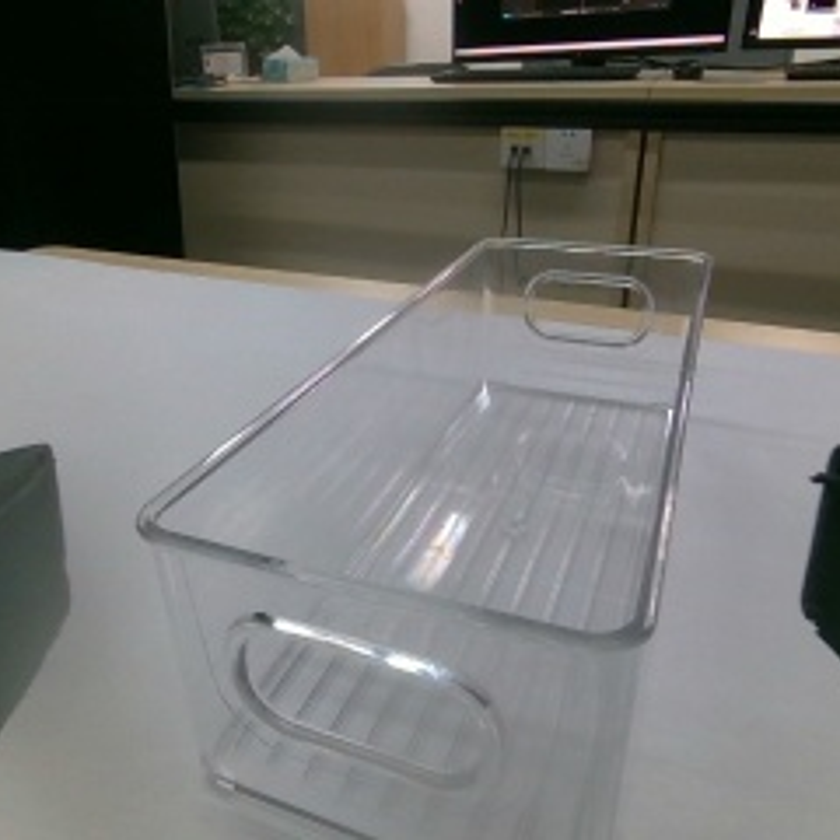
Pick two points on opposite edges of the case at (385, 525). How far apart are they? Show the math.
Physical size ≈ 10.0 cm
Edge pixels: (163, 490), (664, 569)
Size in the image = √((664 - 163)² + (569 - 490)²) = 507 px
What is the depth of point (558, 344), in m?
0.356
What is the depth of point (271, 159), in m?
1.709
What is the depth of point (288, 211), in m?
1.749
